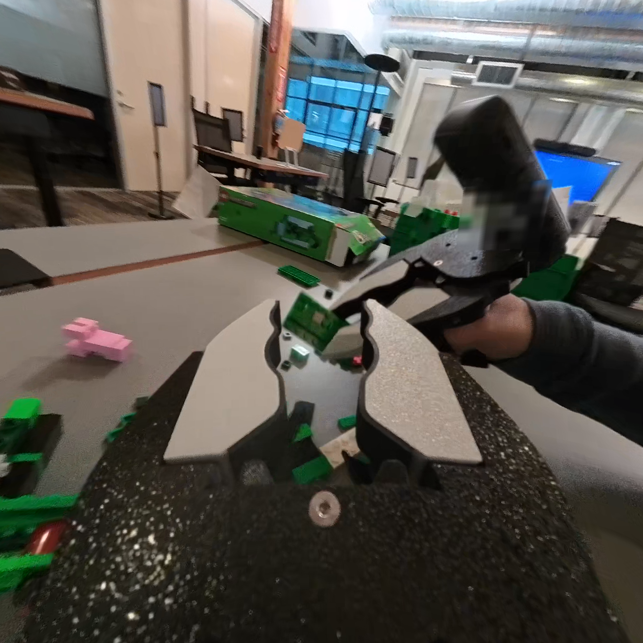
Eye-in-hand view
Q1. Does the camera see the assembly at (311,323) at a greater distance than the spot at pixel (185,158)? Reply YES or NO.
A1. NO.

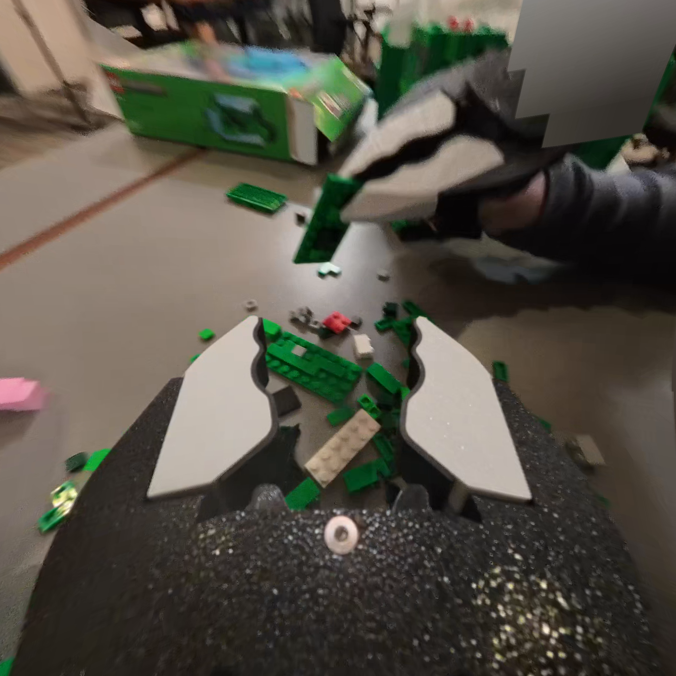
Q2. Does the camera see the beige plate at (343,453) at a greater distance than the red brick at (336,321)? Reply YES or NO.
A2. NO.

